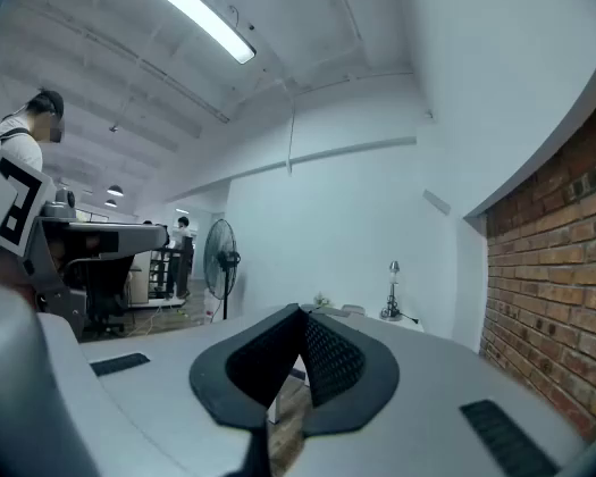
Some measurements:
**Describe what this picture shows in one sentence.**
A wide-angle view from a gripper with dark, textured fingers shows a white-walled room with a brick wall on the right, a black standing fan, and a person in a cap on the left.

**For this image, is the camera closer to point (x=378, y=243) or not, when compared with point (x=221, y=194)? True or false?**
True

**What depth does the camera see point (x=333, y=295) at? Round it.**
About 1.3 m from the camera.

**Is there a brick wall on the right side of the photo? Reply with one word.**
Yes

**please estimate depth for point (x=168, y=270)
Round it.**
Maybe 2.6 m.

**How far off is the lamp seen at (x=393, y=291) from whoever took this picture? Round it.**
About 1.0 m from the camera.

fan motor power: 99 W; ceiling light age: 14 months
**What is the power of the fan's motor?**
The fan's motor power is 99 W.

